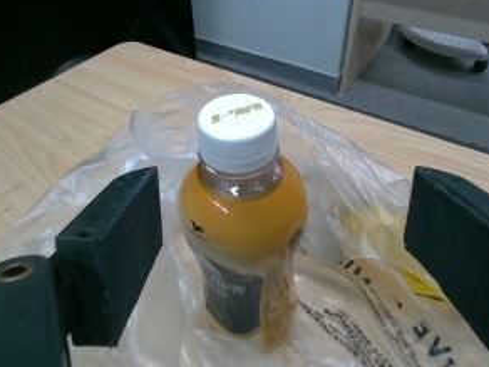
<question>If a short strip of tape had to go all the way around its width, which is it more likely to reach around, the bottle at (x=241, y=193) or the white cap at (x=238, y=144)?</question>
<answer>The white cap.</answer>
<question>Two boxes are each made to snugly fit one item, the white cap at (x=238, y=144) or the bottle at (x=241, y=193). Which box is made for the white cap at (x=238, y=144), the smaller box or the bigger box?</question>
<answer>The smaller box.</answer>
